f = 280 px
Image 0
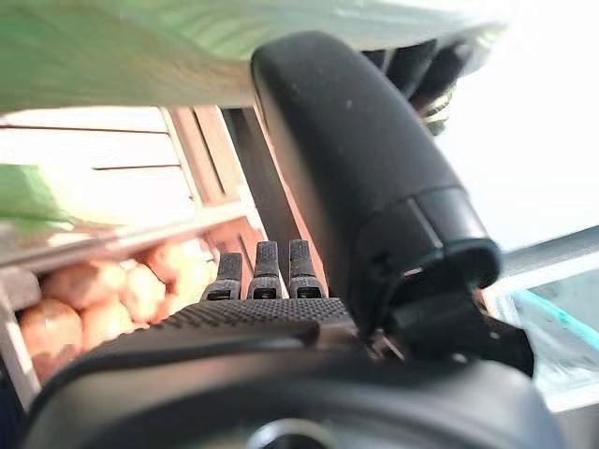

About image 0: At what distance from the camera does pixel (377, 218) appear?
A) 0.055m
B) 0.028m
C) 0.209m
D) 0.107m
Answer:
A) 0.055m
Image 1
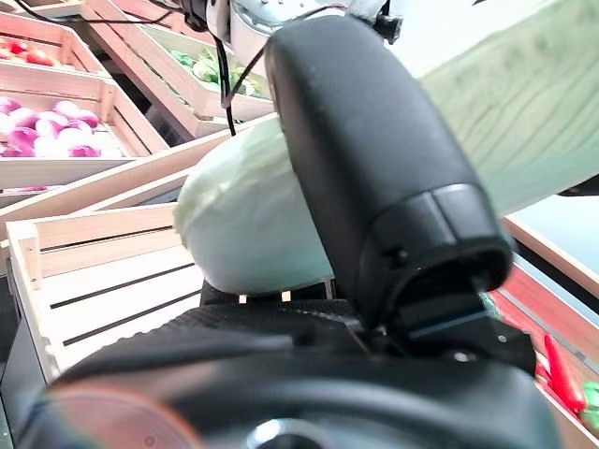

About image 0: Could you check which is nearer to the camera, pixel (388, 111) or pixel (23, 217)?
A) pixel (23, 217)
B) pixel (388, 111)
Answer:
B) pixel (388, 111)
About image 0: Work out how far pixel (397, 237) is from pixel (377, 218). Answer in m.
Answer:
0.005m
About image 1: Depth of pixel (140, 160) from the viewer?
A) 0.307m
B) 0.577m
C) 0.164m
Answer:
B) 0.577m
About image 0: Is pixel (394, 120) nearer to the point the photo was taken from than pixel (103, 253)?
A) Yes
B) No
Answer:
A) Yes
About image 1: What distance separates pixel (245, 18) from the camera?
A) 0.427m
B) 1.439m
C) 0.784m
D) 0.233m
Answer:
D) 0.233m
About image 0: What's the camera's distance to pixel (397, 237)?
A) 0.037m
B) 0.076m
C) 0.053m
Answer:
C) 0.053m
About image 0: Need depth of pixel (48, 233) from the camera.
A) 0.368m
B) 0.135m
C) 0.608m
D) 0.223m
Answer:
A) 0.368m
